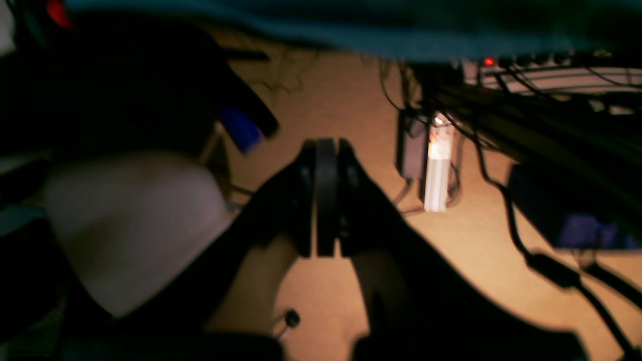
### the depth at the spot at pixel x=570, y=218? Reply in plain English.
Measured from the camera, the spot at pixel x=570, y=218 is 21.5 cm away.

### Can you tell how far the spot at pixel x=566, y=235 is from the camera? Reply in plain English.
The camera depth at the spot at pixel x=566, y=235 is 22.1 cm.

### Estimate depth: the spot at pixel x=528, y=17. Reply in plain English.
The camera sees the spot at pixel x=528, y=17 at a depth of 12.8 cm.

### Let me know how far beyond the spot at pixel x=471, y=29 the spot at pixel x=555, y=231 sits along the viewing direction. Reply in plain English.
The depth of the spot at pixel x=555, y=231 exceeds that of the spot at pixel x=471, y=29 by 8.8 cm.

